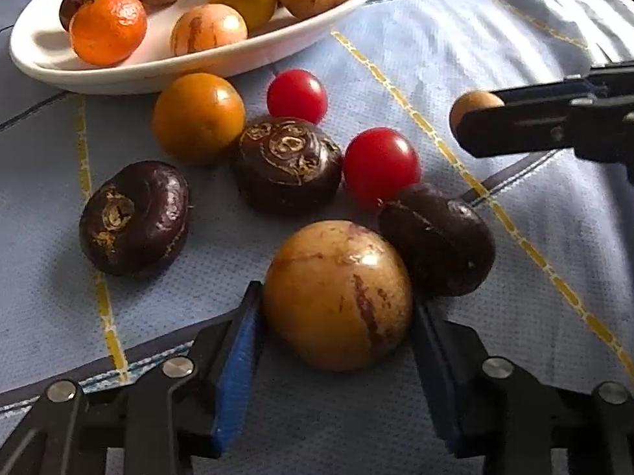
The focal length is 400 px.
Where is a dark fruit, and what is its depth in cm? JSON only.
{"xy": [445, 242], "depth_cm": 11.0}
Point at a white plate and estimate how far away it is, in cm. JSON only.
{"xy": [41, 52], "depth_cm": 19.2}
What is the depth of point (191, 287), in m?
0.134
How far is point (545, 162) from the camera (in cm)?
17.9
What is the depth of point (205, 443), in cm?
6.0
